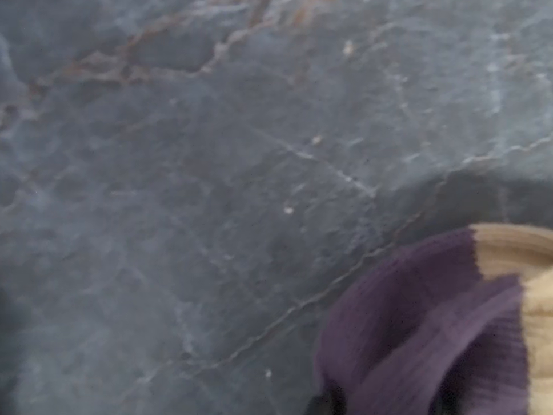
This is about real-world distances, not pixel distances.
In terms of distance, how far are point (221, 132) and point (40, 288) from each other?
0.170 feet

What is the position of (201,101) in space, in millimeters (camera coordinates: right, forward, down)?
(-14, 84, -20)

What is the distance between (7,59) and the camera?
88 mm

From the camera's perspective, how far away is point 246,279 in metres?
0.093

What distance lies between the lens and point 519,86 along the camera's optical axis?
0.073m

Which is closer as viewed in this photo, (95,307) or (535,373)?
(535,373)

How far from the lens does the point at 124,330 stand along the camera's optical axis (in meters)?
0.100

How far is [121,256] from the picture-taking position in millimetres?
95

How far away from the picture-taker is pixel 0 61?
8.8 centimetres

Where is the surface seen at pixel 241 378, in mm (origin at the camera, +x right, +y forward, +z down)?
(-7, 99, 39)

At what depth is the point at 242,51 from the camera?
3.17 inches

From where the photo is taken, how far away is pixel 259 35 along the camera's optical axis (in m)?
0.079

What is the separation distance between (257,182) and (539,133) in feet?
0.209

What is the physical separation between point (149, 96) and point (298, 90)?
0.030 metres

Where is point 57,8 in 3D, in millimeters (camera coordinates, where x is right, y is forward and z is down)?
(-39, 84, -35)

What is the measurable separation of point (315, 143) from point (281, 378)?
2.16 inches

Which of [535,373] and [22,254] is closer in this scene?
[535,373]

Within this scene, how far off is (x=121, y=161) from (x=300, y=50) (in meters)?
0.043

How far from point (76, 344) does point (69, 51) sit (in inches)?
2.36

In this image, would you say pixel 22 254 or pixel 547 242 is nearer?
pixel 547 242

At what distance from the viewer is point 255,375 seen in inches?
3.89
